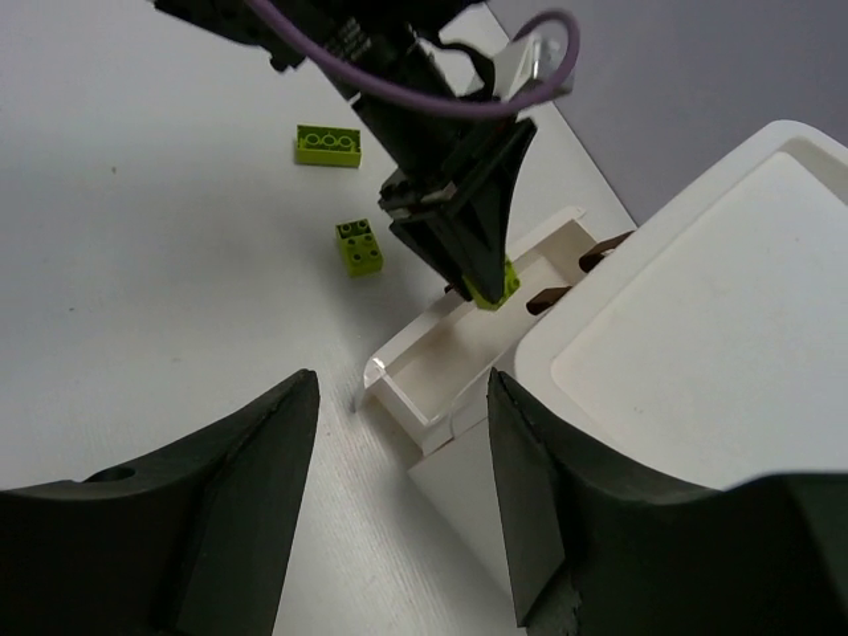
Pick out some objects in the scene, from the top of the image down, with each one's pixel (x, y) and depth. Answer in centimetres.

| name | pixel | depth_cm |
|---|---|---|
| white plastic tray | [710, 349] | 23.8 |
| white plastic tray | [428, 376] | 46.5 |
| white plastic box | [432, 376] | 46.6 |

